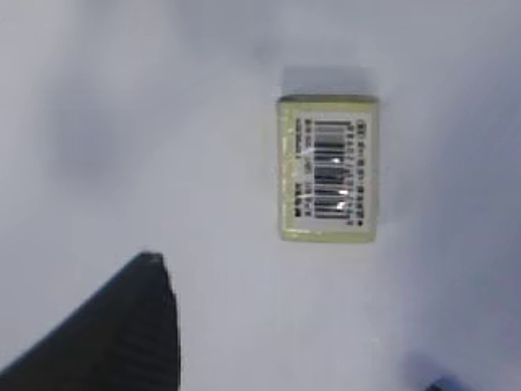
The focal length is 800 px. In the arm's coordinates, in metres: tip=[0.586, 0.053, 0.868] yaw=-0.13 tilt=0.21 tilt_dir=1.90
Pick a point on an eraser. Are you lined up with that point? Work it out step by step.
Eraser: pixel (328, 166)
Spot straight below the gripper: (373, 163)
Offset right in the picture: about -0.010 m
Offset up in the picture: about -0.001 m
Picture right, in the arm's axes = (cos(yaw), sin(yaw)) = (cos(-0.13), sin(-0.13)) = (0.992, -0.130)
Picture up, in the arm's axes = (-sin(yaw), cos(yaw)) = (0.130, 0.992)
Move = offset right * picture right + offset up * picture up = -0.010 * (0.992, -0.130) + (-0.001) * (0.130, 0.992) = (-0.010, 0.000) m
Target = tip + move = (0.586, 0.053) + (-0.010, 0.000) = (0.576, 0.053) m
Distance to move = sqrt((-0.010)^2 + 0.000^2) = 0.010 m
Lined up (within 0.02 m)? 0.010 < 0.02, so yes
